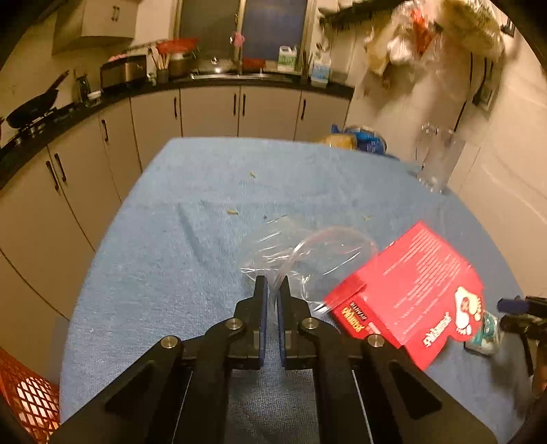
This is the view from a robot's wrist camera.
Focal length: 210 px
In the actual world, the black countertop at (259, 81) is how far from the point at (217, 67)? about 63.9 cm
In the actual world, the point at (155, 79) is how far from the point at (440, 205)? about 154.9 cm
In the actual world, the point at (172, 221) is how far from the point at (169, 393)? about 18.9 cm
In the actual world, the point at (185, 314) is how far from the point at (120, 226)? about 13.3 cm
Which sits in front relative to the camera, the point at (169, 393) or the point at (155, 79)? the point at (169, 393)
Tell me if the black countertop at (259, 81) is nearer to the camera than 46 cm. no
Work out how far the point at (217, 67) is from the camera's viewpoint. about 128.5 cm
